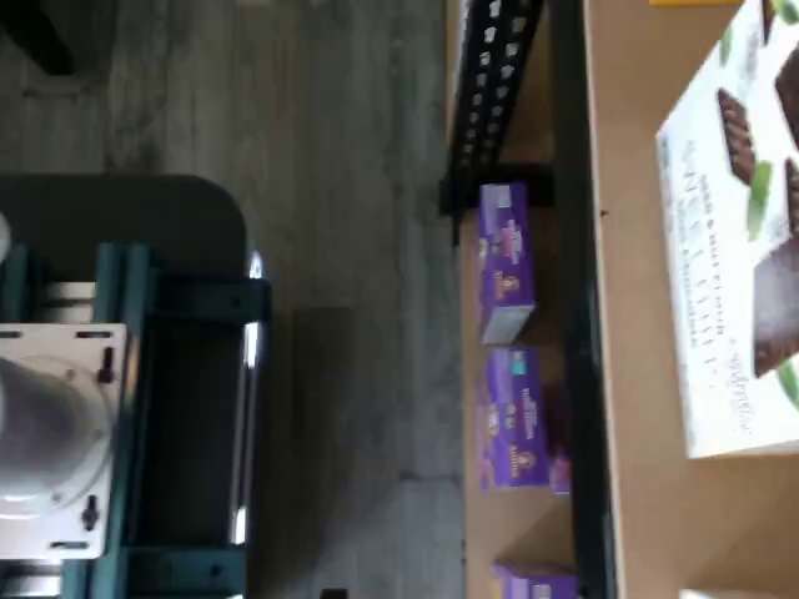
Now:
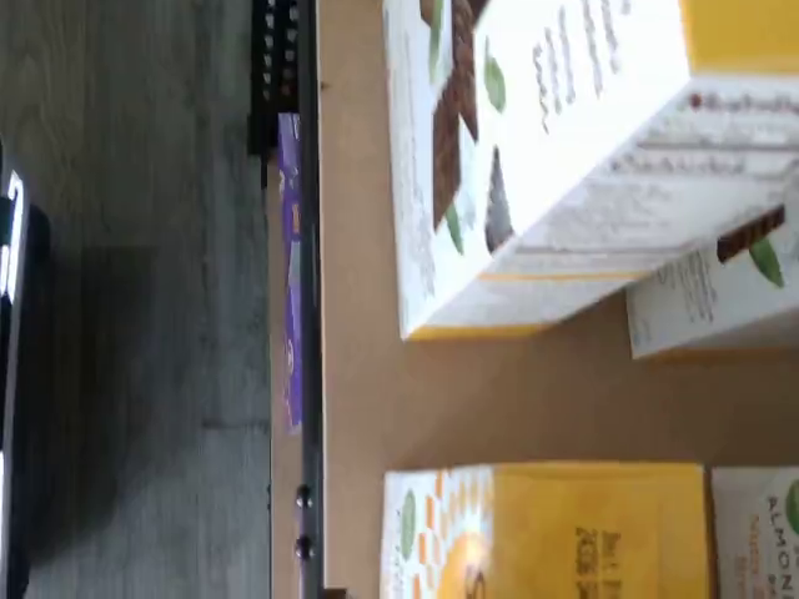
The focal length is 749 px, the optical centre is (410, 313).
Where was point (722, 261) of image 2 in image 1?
out of view
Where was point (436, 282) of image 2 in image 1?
[754, 423]
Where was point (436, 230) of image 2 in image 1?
[758, 377]
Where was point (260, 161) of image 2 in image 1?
[451, 221]
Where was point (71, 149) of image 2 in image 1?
[284, 219]
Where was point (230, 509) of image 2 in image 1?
[426, 561]
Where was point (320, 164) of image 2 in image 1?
[601, 287]
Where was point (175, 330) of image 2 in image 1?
[374, 385]
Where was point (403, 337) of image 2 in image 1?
[693, 455]
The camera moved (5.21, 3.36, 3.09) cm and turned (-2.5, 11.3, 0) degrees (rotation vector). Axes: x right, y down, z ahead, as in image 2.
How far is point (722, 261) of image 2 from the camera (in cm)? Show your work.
Match in image 1: out of view, so can't triangulate
Depth ≈ 23.9 cm
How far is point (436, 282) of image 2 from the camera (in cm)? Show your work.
Match in image 1: (754, 423)
Lens distortion: small
Without the rotation = (754, 423) rotated by (2.5, -11.3, 0) degrees = (587, 384)
Shift in x = 587 - 436 = 151 px
Pixels from centre = 587 - 410 = 177 px
Depth = (focal length * move right - pixels from centre * move ahead) / shift = (749 * 5.21 - 177 * 3.09) / 151 = (3902.29 - 546.93) / 151 = 3355.36 / 151 = 22.2 cm
